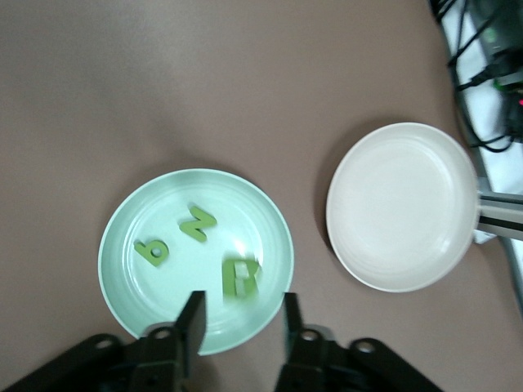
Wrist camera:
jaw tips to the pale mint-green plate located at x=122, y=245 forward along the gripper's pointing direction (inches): 5.9
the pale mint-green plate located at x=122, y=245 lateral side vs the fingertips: left
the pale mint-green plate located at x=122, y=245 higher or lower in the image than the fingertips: higher
